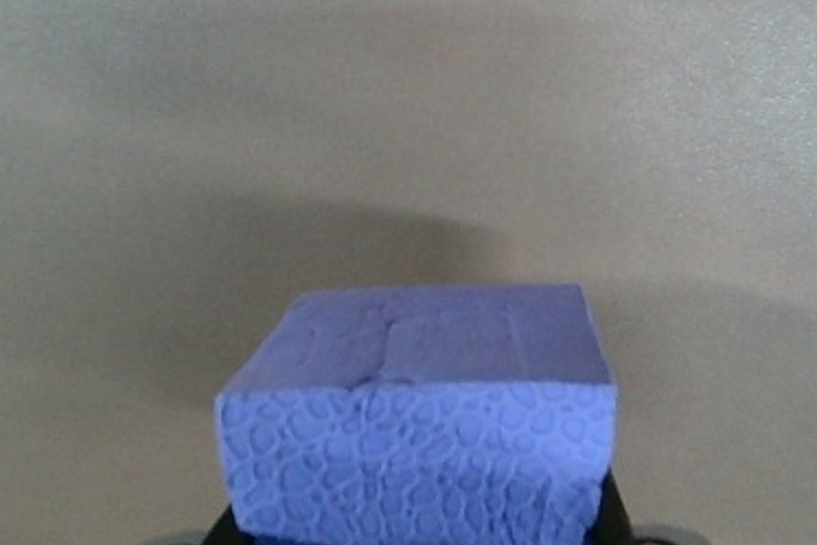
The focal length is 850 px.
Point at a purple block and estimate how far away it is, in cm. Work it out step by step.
Pixel: (401, 421)
Opposite edges: (217, 426), (612, 426)
Size in pixels = 612 - 217 = 395 px
Physical size: about 5.6 cm
Distance = focal length * physical size / size in pixels = 850 * 5.6 / 395 = 12.1 cm
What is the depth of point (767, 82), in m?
0.220
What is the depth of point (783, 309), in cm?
22.9
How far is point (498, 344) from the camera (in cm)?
13.7
